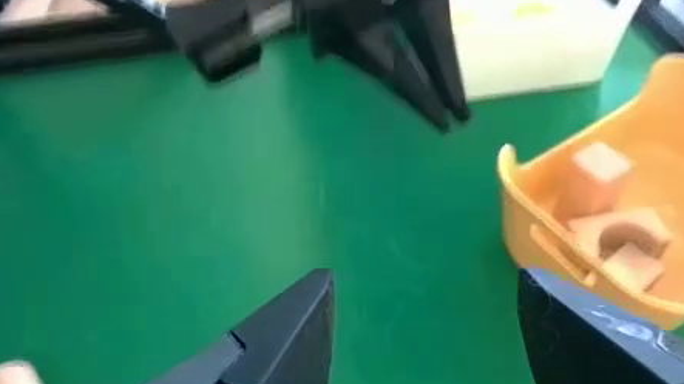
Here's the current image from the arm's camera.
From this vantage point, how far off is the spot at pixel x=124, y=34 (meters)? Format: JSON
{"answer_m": 0.552}
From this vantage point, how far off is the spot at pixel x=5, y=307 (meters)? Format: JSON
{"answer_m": 0.360}
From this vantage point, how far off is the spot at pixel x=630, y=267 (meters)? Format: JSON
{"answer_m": 0.310}
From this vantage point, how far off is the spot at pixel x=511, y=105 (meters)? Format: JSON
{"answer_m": 0.445}
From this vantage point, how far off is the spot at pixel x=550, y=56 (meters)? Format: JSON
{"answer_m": 0.418}
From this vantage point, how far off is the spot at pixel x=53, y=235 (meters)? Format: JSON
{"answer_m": 0.399}
